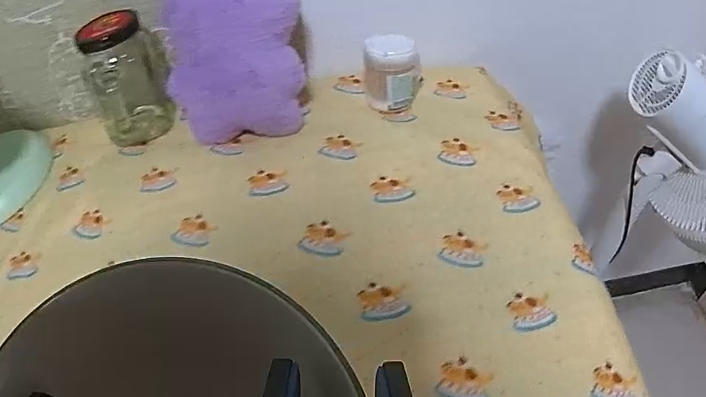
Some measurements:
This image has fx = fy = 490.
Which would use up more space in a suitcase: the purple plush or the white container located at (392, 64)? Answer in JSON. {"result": "the purple plush"}
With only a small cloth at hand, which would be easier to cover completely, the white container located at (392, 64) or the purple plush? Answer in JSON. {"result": "the white container"}
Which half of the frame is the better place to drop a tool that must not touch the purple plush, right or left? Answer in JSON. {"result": "right"}
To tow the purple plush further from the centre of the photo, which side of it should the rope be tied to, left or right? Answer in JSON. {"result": "left"}
